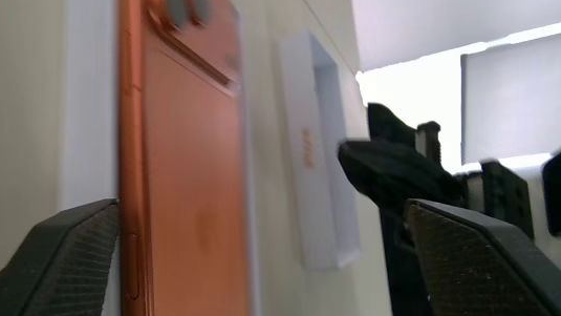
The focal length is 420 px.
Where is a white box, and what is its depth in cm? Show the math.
Pixel: (324, 195)
Opposite edges: (304, 33), (334, 268)
Span in pixels = sqrt((334 - 304)**2 + (268 - 33)**2) = 237 px
True span ~ 18.4 cm
Distance = focal length * true span / span in pixels = 420 * 18.4 / 237 = 32.6 cm
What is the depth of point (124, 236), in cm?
11.2
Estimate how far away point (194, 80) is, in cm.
15.3
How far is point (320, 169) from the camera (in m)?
0.316
